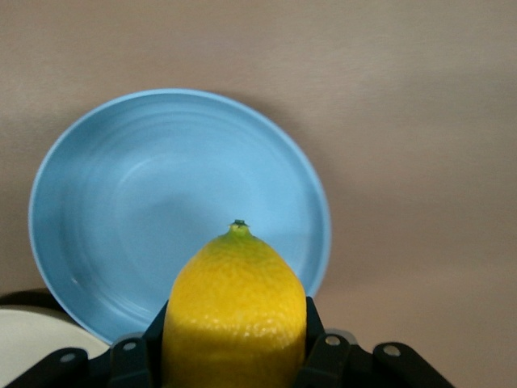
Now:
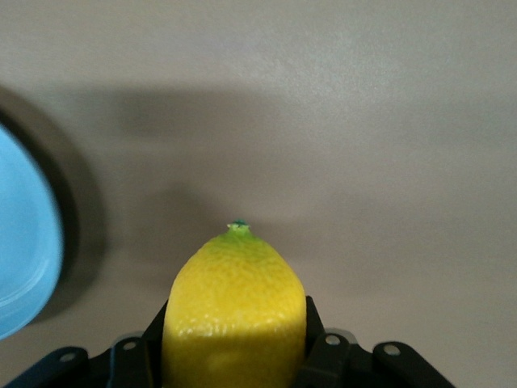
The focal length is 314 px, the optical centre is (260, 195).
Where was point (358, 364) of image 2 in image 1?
on the gripper
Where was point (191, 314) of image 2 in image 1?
moved
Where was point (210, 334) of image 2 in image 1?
moved
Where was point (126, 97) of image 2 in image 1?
[377, 100]
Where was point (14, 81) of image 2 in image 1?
[275, 97]
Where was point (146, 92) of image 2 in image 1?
[397, 94]
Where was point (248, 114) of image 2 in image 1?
[490, 104]
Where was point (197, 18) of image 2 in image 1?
[451, 17]
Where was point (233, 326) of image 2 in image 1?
moved
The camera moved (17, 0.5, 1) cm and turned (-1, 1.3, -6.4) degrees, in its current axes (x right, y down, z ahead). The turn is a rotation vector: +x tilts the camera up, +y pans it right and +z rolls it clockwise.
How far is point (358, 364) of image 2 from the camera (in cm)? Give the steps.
In image 1: it moves with the camera, so can't triangulate
Estimated depth ≈ 10.6 cm
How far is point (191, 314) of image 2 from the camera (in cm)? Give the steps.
In image 1: it moved, so can't triangulate
Estimated depth ≈ 10.7 cm
